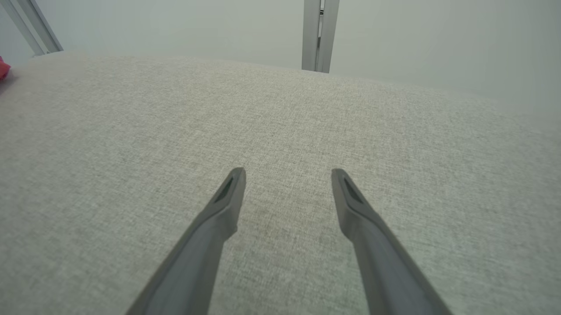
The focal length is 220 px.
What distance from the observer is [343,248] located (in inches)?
4.11

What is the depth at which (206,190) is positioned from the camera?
0.130 m

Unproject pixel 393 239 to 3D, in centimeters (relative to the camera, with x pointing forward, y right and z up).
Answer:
(6.9, 3.6, -2.7)

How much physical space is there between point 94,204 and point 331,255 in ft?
0.448

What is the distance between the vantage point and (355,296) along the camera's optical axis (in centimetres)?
9.0

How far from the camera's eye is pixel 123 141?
0.164 meters

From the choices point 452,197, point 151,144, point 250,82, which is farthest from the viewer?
point 250,82

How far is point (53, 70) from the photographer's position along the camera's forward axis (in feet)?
0.953

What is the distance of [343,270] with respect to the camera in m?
0.098

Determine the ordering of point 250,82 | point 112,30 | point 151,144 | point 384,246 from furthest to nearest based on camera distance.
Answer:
point 112,30 → point 250,82 → point 151,144 → point 384,246

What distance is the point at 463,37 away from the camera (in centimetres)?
42.6

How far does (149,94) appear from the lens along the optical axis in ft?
0.717

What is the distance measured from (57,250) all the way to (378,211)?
170mm

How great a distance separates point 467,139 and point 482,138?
0.014m

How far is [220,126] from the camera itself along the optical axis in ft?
0.578

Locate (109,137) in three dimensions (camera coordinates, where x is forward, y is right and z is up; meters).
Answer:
(0.168, -0.135, 0.016)

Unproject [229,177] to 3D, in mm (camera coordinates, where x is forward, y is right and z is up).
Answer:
(98, -23, -9)

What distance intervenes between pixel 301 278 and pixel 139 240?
0.273 ft

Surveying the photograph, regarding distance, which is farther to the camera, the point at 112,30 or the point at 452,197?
the point at 112,30

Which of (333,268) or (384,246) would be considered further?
(333,268)

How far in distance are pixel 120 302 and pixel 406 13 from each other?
59.5 centimetres

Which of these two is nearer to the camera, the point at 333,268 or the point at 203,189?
the point at 333,268

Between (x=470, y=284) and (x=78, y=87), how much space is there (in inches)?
14.84
